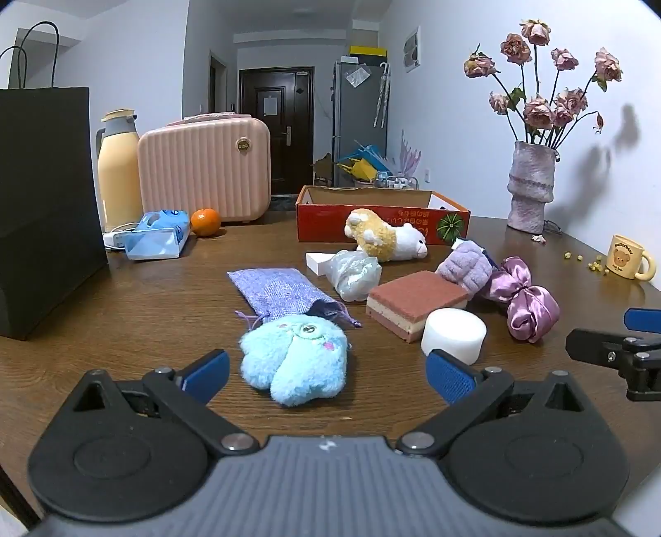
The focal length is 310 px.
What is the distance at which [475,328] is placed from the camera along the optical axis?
0.261 meters

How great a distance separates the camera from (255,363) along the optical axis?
8.88 inches

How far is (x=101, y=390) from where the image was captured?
7.2cm

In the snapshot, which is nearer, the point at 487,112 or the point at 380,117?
the point at 487,112

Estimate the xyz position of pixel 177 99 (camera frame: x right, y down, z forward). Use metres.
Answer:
(-1.370, -1.597, 2.217)

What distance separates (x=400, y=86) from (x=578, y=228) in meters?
2.287

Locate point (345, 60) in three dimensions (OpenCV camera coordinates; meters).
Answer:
(0.172, -2.193, 2.592)

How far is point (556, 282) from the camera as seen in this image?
16.83 inches

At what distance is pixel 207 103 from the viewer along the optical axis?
9.557ft

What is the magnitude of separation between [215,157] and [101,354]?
47.0 cm

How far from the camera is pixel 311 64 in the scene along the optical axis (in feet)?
12.985

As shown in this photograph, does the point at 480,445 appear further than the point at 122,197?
No

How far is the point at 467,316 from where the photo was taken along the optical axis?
0.277 m

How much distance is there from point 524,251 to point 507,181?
2.347ft

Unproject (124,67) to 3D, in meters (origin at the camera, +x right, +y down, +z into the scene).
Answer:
(-1.961, -2.008, 1.961)

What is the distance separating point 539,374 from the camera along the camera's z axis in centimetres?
23.8

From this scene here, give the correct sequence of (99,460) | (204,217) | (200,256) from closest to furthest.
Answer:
(99,460) → (200,256) → (204,217)

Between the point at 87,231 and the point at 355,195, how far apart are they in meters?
0.592

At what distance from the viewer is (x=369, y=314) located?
0.337m

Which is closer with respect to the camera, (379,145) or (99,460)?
(99,460)

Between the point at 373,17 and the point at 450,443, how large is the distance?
4.060m

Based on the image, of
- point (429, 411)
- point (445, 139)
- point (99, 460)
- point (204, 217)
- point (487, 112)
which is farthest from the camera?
point (445, 139)

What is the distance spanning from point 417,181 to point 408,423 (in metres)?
2.171
